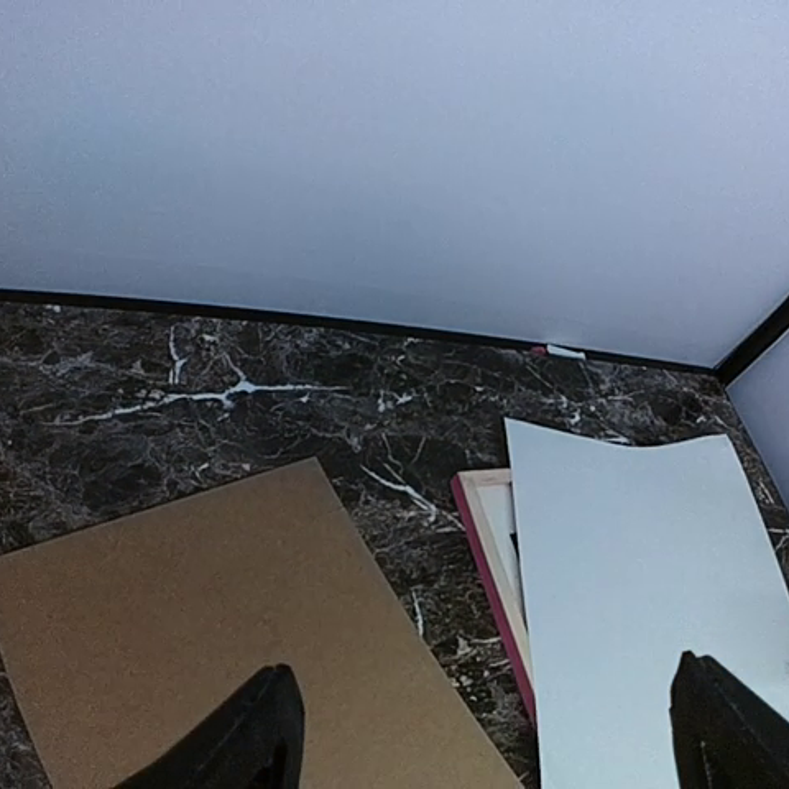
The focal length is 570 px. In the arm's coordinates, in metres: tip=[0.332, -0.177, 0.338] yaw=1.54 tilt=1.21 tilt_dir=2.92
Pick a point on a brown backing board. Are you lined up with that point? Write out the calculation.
Brown backing board: pixel (133, 620)
Spot straight below the gripper: (272, 772)
Gap right in the picture ≈ -0.116 m
Gap up in the picture ≈ 0.084 m
Picture right, in the arm's axes = (cos(yaw), sin(yaw)) = (cos(1.54), sin(1.54)) = (0.031, 1.000)
Picture up, in the arm's axes = (-sin(yaw), cos(yaw)) = (-1.000, 0.031)
Move = gap right × picture right + gap up × picture up = -0.116 × (0.031, 1.000) + 0.084 × (-1.000, 0.031) = (-0.088, -0.113) m
Goal = tip + move = (0.332, -0.177) + (-0.088, -0.113) = (0.244, -0.290) m
Length of the move = √((-0.088)² + (-0.113)²) = 0.143 m
Lined up (within 0.02 m)? 0.143 ≥ 0.02, so no
